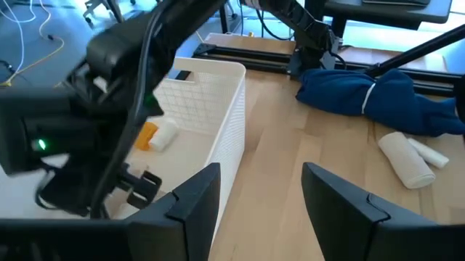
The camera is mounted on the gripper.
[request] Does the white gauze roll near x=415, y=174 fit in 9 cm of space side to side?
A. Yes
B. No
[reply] A
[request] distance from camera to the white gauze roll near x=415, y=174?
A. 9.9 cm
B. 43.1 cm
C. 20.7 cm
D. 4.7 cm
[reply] B
